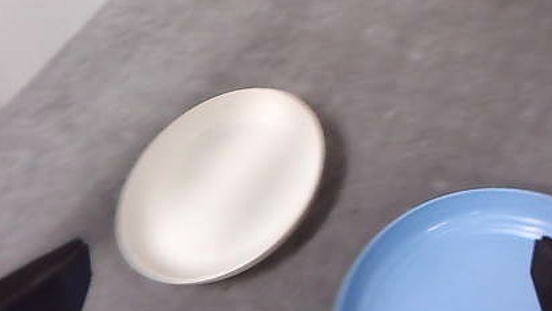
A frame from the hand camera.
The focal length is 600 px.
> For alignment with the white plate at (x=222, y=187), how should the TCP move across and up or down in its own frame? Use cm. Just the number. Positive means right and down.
[-8.0, 18.7]
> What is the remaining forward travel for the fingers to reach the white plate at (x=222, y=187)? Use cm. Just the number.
37.7
